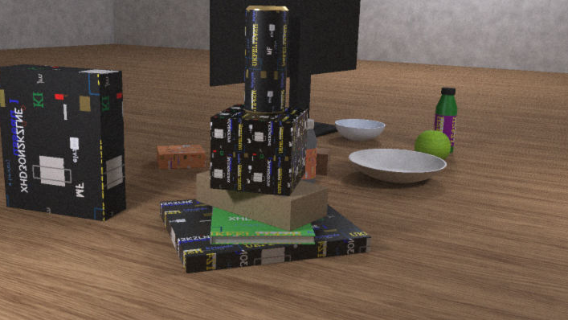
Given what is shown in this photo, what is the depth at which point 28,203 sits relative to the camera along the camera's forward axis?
84.3cm

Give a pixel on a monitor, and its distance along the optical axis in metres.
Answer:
[310,3], 1.433 metres

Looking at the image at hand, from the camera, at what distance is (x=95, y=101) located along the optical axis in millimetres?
773

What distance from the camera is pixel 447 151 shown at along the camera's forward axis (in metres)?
1.18

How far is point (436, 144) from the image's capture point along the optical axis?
1166mm

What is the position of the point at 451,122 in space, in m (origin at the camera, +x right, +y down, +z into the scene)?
(0.365, -0.081, 1.278)

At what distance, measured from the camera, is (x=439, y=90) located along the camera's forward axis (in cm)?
238.7

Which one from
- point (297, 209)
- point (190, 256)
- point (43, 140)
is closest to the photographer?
point (190, 256)

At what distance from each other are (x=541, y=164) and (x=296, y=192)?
71.6 cm

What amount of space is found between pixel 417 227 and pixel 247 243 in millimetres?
270

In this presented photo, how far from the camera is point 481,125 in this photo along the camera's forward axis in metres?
1.65

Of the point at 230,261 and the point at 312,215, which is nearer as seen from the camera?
the point at 230,261

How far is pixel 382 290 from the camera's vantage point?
64.2cm

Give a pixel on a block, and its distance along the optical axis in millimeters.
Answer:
(322, 161), 1080 millimeters

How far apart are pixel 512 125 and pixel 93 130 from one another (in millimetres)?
1251

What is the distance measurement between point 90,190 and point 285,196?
0.29 m

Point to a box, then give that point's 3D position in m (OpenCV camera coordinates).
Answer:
(267,205), at (-0.021, 0.057, 0.728)

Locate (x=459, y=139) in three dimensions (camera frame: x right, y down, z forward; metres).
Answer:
(0.432, -0.050, 1.445)

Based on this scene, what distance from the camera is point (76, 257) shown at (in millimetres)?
694

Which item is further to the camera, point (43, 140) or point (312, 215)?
point (43, 140)
